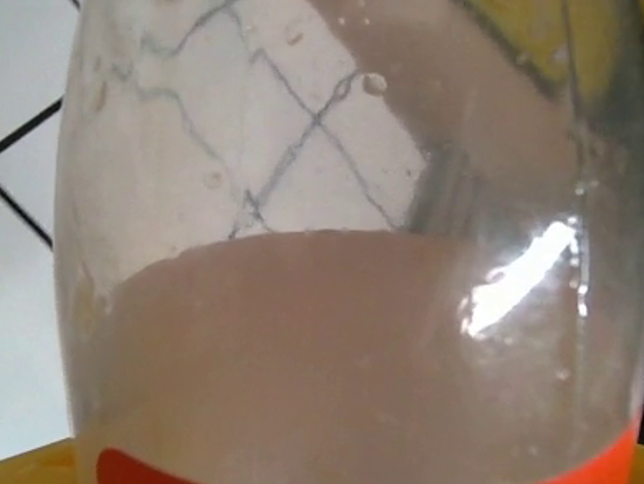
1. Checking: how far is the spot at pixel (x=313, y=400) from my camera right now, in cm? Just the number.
5.8
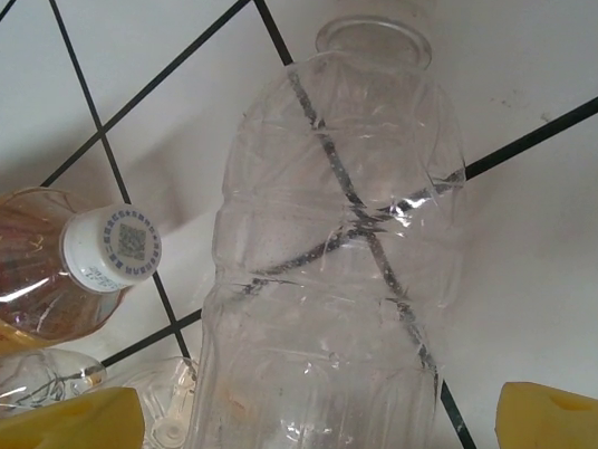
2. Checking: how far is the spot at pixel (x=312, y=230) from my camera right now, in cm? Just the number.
15.3
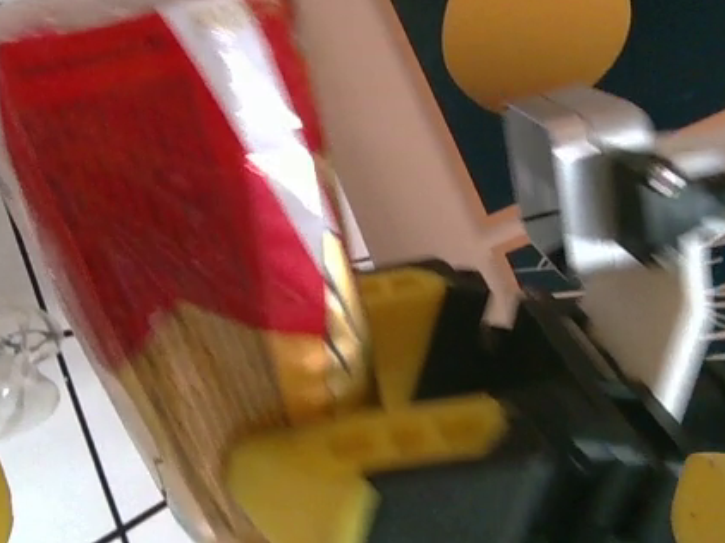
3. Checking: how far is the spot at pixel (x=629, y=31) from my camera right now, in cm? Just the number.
62.6
